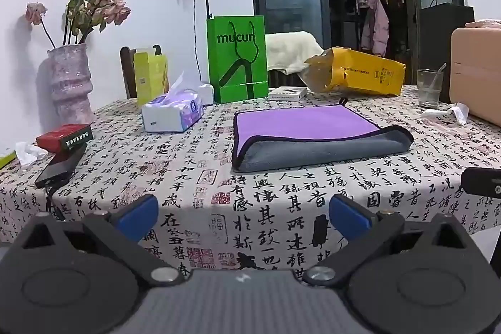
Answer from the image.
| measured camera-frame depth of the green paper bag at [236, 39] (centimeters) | 79.9 |
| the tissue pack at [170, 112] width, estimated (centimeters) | 9.2 |
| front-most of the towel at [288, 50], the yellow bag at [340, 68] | yellow bag |
